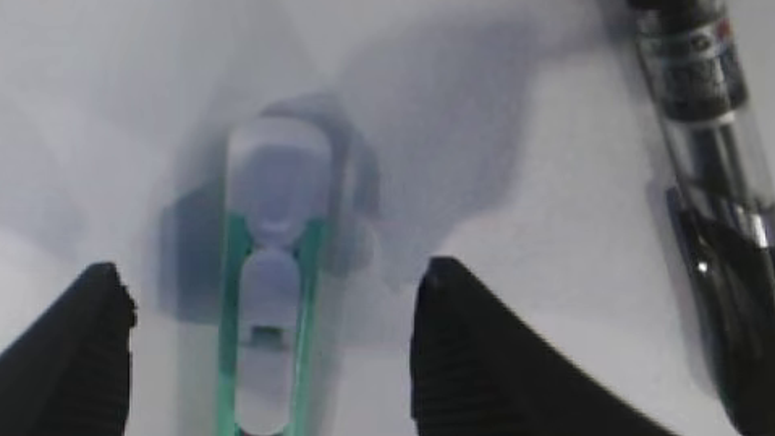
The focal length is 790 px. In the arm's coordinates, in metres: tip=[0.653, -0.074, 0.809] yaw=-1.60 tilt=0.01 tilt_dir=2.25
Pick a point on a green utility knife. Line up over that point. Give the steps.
Green utility knife: at (267, 406)
Where the gripper would land: (265, 284)
Gap right in the image ≈ 0.001 m
Gap up in the image ≈ -0.021 m
Image right, in the arm's axes = (cos(yaw), sin(yaw)) = (cos(-1.60), sin(-1.60)) = (-0.029, -1.000)
Image up, in the arm's axes = (-sin(yaw), cos(yaw)) = (1.000, -0.029)
Move = gap right * image right + gap up * image up = 0.001 * (-0.029, -1.000) + (-0.021) * (1.000, -0.029) = (-0.021, 0.000) m
Target = tip + move = (0.653, -0.074) + (-0.021, 0.000) = (0.632, -0.074) m
Distance to move = sqrt((-0.021)^2 + 0.000^2) = 0.021 m
Lined up before moving (within 0.02 m)? 0.021 >= 0.02, so no
